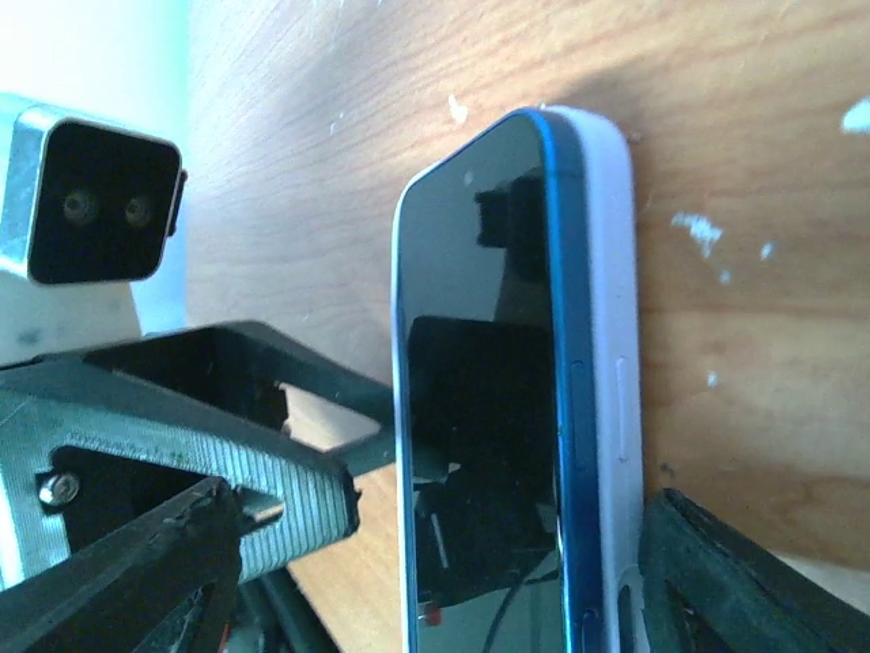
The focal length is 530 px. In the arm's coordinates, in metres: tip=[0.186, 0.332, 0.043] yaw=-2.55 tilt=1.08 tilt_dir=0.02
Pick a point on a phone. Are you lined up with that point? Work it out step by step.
Phone: at (518, 384)
Spot straight below the gripper: (508, 491)
Offset right in the image ≈ 0.005 m
Offset up in the image ≈ 0.021 m
Image right, in the arm's axes = (cos(yaw), sin(yaw)) = (cos(-2.55), sin(-2.55)) = (-0.830, -0.558)
Image up, in the arm's axes = (-sin(yaw), cos(yaw)) = (0.558, -0.830)
Move = offset right × image right + offset up × image up = 0.005 × (-0.830, -0.558) + 0.021 × (0.558, -0.830) = (0.008, -0.020) m
New position = tip + move = (0.186, 0.332) + (0.008, -0.020) = (0.194, 0.312) m
Length of the move = √(0.008² + (-0.020)²) = 0.022 m
Lined up (within 0.02 m)? 0.022 ≥ 0.02, so no
